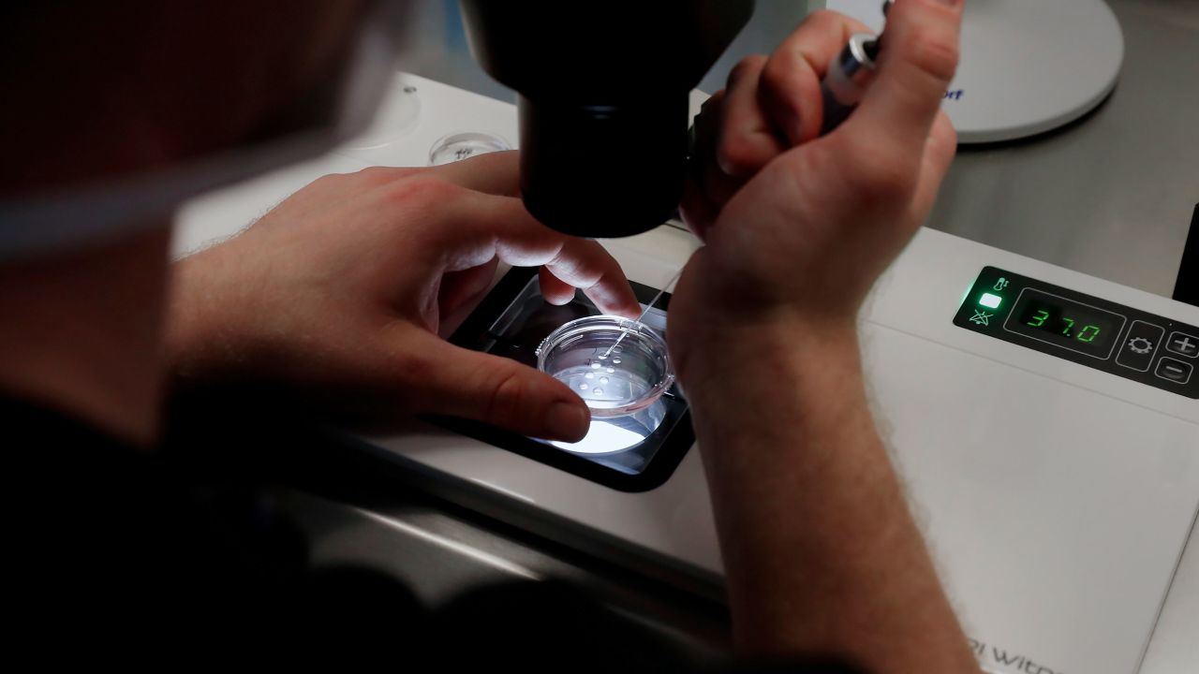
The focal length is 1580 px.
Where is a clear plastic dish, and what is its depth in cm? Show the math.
Location: (608, 363)
Edges: (538, 346), (673, 380)
Size in the image = √((673 - 538)² + (380 - 346)²) = 139 px
True size ≈ 5.3 cm
Depth = focal length × true size / size in the image = 1580 × 5.3 / 139 = 60.2 cm
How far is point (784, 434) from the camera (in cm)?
51.4
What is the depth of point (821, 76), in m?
0.520
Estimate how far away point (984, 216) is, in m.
0.693
